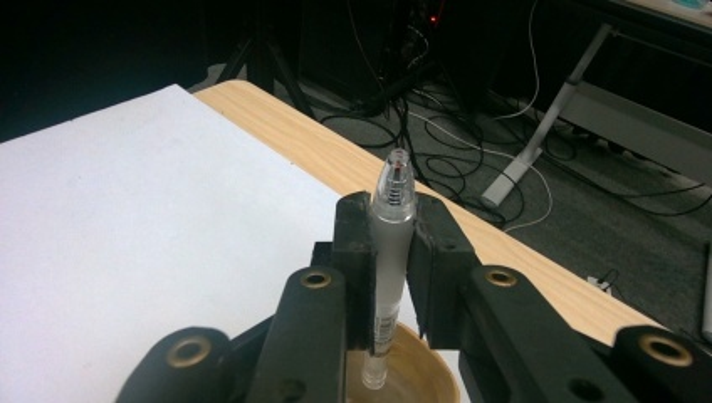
Operator: What distance separates the surface at (622, 59) from the camera, in metres? Just the number.
Robot: 1.39
Operator: whats closer to the camera the surface at (435, 162) or the round wooden cup seen at (427, 373)
Robot: round wooden cup seen at (427, 373)
Operator: Can you estimate how far the round wooden cup seen at (427, 373) is from the surface at (702, 214), in metres? Just the number.
Robot: 1.98
Operator: Depth of the surface at (702, 214) from the viewer, in metres? Just the number.
Robot: 1.55
Operator: What is the Euclidean distance between the surface at (622, 59) and the surface at (670, 212), in metres? Just the number.
Robot: 0.68
Operator: distance from camera to the surface at (670, 212), in metres? Just the number.
Robot: 1.52
Operator: Which is closer: the surface at (311, 68), the surface at (284, 115)?
Robot: surface at (284, 115)
